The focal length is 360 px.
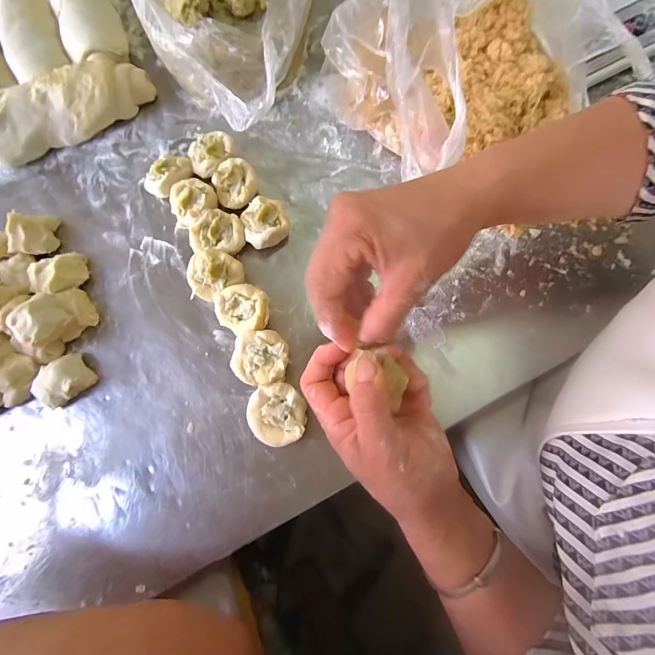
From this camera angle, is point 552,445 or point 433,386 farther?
point 433,386

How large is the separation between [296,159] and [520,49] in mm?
269

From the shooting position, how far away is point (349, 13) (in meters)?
0.348

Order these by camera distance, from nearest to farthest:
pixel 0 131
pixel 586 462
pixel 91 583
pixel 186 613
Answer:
1. pixel 586 462
2. pixel 186 613
3. pixel 91 583
4. pixel 0 131

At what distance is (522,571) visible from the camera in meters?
0.250

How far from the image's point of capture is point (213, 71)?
0.401 meters

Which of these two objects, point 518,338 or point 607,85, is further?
point 607,85

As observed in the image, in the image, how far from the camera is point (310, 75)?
1.477ft

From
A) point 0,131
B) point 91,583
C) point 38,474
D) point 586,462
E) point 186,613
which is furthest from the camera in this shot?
point 0,131

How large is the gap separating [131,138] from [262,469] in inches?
16.09

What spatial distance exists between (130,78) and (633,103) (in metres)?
0.485

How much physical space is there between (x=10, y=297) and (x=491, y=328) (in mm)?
479

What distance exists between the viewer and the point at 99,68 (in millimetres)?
400

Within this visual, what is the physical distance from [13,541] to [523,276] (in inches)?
21.17

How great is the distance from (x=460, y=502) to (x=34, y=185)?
1.816 feet

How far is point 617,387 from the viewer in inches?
8.45

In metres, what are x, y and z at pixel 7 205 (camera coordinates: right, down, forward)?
(-0.377, -0.143, 0.427)

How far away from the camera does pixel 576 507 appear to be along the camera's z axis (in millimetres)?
197

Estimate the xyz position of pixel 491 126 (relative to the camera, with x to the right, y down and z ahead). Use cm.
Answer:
(16.4, -20.1, 36.1)

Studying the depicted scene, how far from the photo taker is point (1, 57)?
432 millimetres

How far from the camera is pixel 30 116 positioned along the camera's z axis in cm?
39.8

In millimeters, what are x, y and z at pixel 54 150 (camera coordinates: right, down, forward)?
(-325, -211, 431)

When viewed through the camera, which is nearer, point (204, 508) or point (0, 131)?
point (204, 508)
